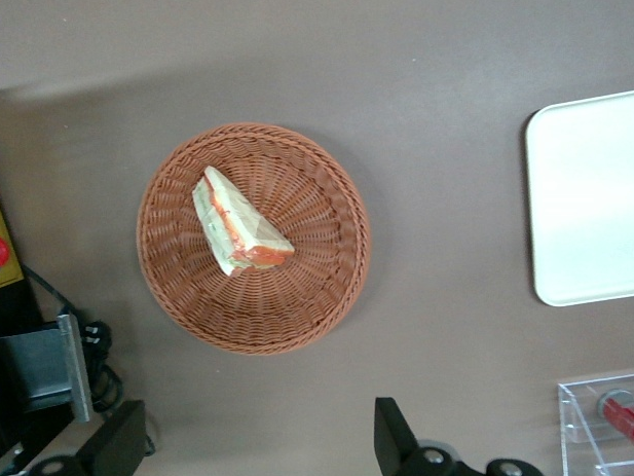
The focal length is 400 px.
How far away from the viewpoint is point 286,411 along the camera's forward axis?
1.960ft

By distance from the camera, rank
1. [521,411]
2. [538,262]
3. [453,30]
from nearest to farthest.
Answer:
1. [453,30]
2. [538,262]
3. [521,411]

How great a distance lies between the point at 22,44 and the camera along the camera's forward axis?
51.5 cm

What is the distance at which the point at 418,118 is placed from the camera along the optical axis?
1.676ft

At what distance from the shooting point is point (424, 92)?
1.655 ft

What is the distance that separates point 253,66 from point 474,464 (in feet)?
2.153

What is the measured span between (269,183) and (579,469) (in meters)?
0.626

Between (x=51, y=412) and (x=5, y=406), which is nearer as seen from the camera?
(x=5, y=406)

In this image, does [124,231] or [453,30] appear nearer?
[453,30]

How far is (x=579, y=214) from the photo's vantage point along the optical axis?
522 millimetres

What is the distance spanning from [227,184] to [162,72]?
175mm

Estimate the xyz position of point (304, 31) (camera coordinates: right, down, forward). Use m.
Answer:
(-0.015, -0.256, 0.497)

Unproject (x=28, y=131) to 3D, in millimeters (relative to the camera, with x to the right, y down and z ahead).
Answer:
(-388, -143, 535)

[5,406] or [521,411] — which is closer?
[5,406]

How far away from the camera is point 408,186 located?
52.8 cm

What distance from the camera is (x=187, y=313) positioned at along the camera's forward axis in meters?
0.530

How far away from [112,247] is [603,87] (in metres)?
0.677

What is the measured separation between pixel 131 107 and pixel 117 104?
1.8 cm

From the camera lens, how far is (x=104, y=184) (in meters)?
0.544

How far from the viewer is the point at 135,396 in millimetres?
604

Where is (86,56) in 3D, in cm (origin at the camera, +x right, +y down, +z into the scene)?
(-29.6, -23.4, 51.4)

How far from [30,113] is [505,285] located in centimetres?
68.1

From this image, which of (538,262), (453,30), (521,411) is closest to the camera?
(453,30)
